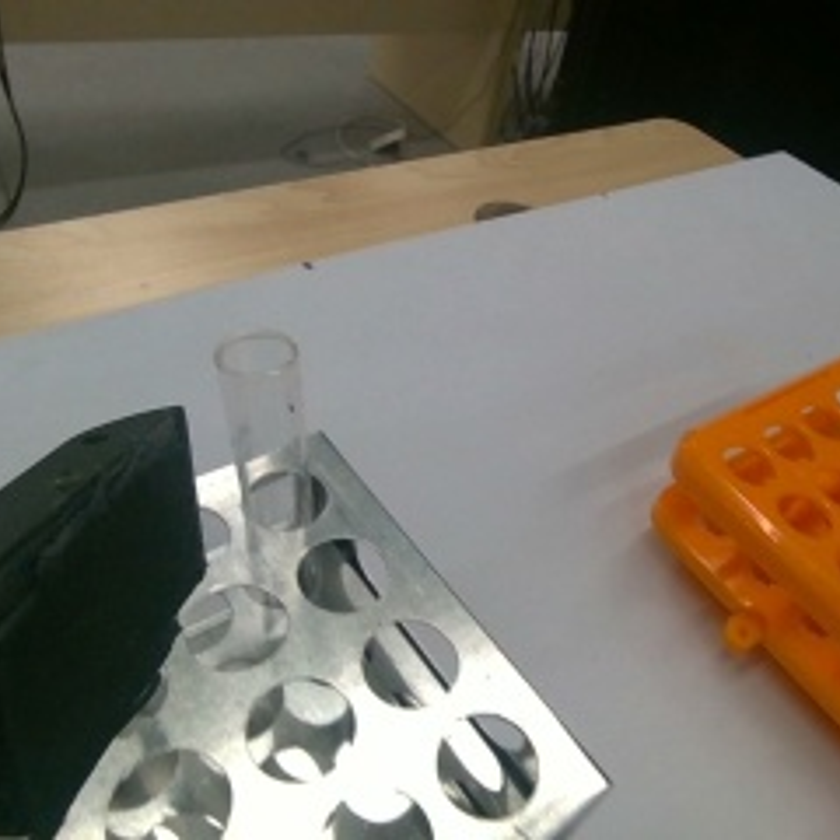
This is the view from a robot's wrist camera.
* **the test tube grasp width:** 0.014 m
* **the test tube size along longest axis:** 0.043 m
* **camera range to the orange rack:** 0.236 m
